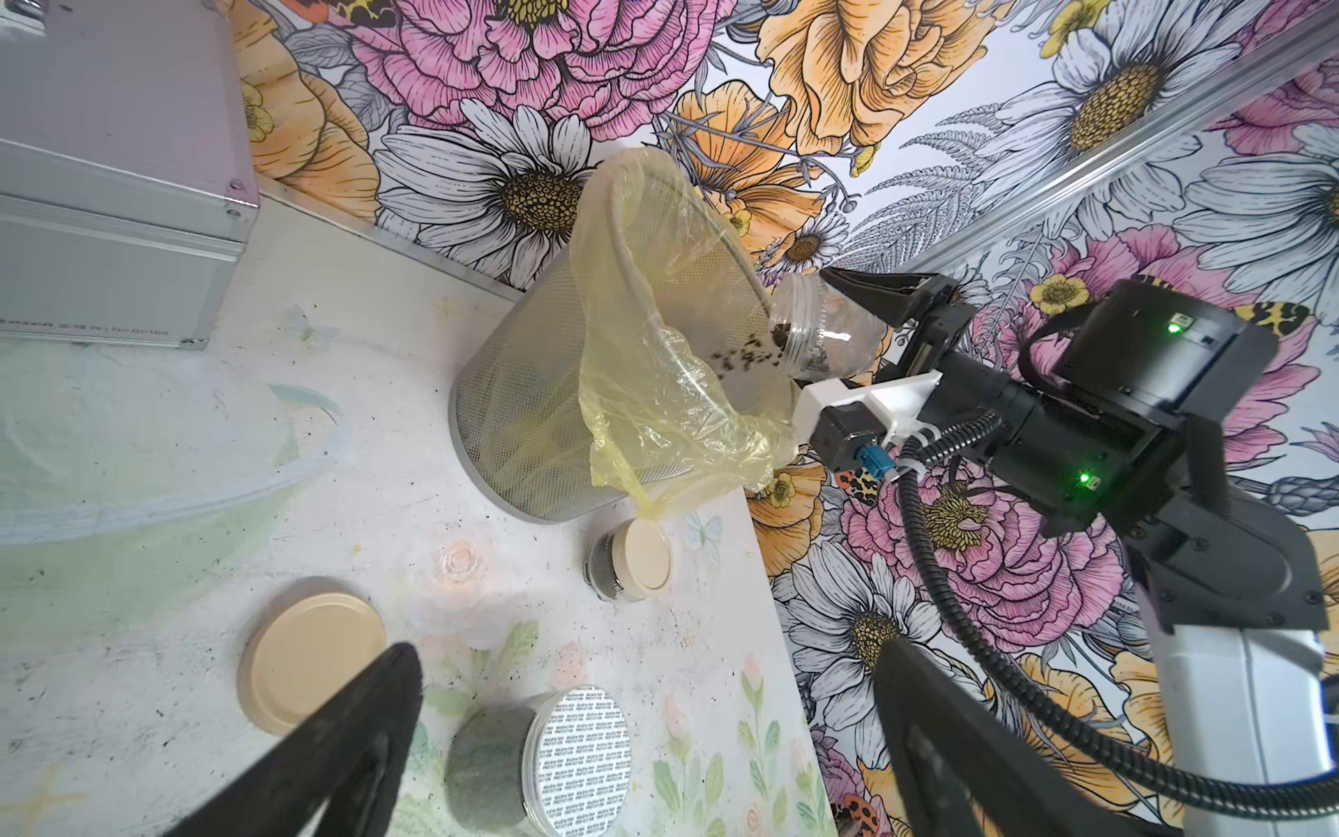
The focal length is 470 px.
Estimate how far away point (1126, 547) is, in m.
0.274
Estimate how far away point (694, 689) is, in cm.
57.7
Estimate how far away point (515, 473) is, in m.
0.455
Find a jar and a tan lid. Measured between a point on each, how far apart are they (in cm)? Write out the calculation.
Jar: pixel (541, 757), depth ≈ 29.7 cm
Tan lid: pixel (323, 640), depth ≈ 31.8 cm
Gap in the image plane ≈ 16.4 cm
Depth gap = 31.8 - 29.7 = 2.1 cm
Distance = sqrt(gap in the image plane^2 + depth gap^2) = sqrt(16.4^2 + 2.1^2) = 16.5 cm
